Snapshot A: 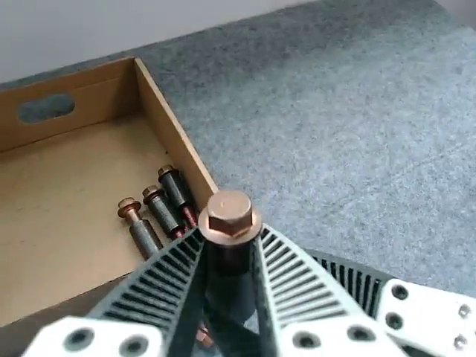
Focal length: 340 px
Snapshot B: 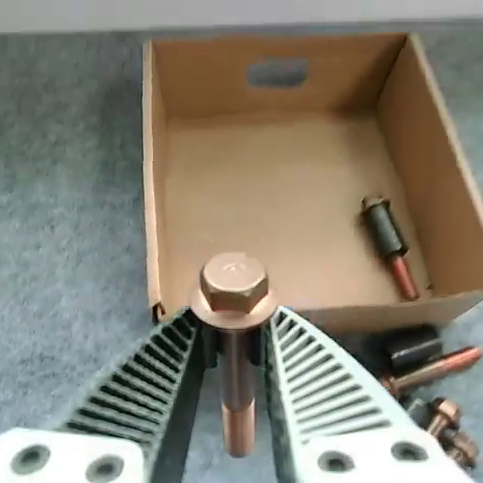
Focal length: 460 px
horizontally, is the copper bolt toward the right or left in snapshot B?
right
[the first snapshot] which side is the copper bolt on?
left
